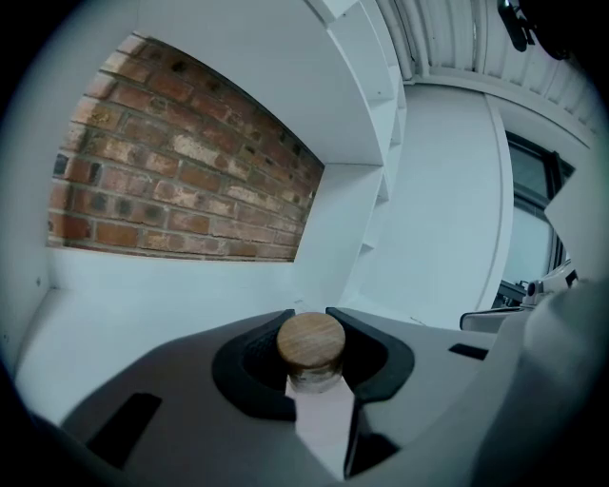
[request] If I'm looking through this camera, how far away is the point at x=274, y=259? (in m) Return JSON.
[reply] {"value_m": 0.59}
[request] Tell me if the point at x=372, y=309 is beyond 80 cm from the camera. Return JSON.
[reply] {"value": false}
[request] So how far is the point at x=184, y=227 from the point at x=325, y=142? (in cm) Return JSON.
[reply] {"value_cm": 47}
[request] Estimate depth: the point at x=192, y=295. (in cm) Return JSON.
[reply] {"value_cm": 27}
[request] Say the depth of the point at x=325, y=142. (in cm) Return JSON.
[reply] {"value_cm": 39}
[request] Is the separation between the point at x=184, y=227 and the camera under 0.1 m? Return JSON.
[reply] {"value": false}
